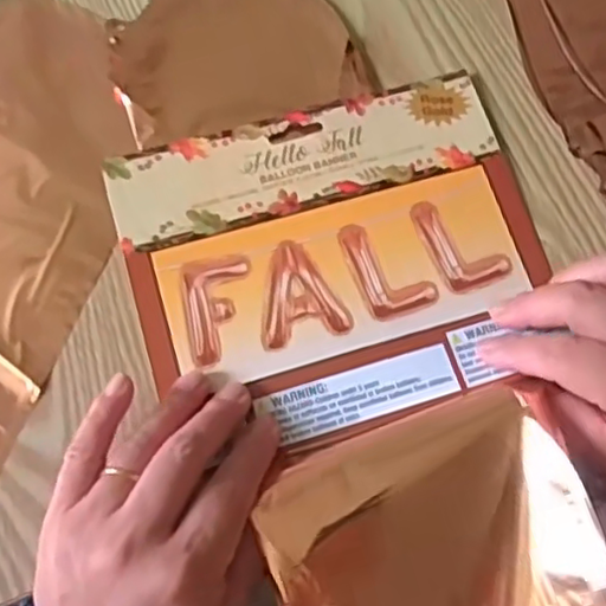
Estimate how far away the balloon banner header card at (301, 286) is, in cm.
36.2
